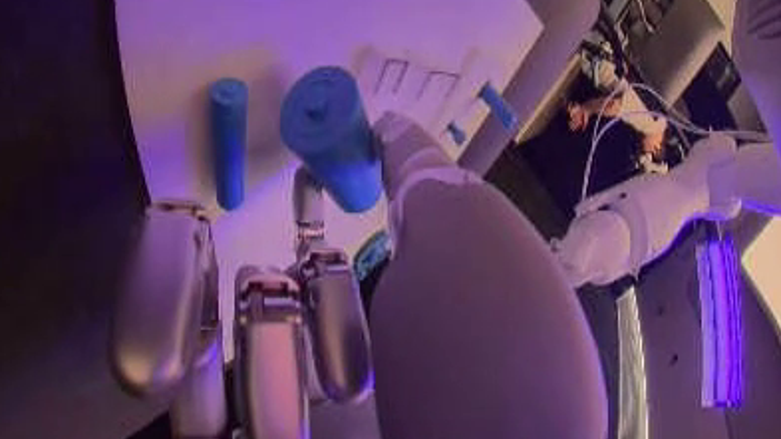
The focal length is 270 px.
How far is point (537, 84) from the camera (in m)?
0.422
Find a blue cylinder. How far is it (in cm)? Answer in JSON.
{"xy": [227, 96], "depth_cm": 8.0}
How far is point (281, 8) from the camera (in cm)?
8.1
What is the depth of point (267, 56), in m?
0.092
